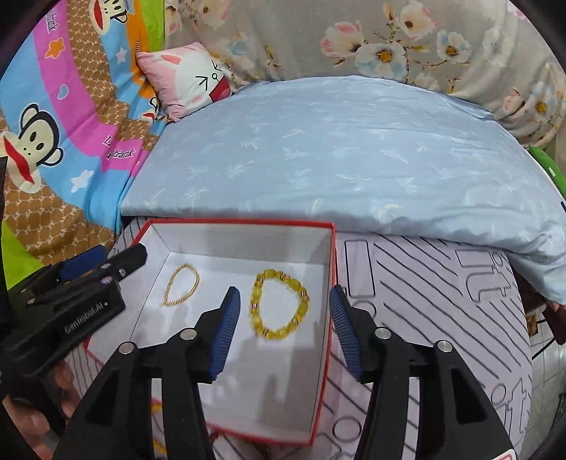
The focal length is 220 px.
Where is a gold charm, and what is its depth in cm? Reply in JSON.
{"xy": [270, 274], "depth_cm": 24.1}
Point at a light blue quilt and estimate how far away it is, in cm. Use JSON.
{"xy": [360, 154], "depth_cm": 33.6}
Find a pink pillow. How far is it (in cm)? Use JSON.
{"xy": [185, 77], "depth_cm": 58.4}
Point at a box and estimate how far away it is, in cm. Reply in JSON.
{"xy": [266, 396], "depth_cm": 15.7}
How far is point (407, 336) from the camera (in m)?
0.175
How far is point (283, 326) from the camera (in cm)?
20.3
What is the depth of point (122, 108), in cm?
43.9
